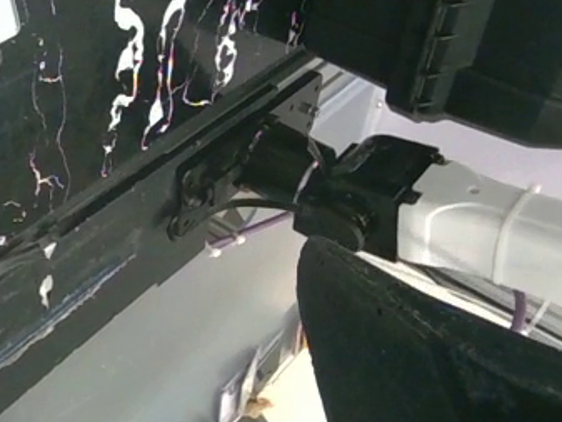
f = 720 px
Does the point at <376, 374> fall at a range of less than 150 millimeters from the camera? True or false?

true

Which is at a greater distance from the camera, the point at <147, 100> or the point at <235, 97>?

The point at <235, 97> is the more distant one.

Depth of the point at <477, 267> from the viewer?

511 millimeters.

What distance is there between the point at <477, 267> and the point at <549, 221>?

About 52 millimeters, straight-line.

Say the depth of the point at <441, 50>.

About 523 millimeters from the camera.

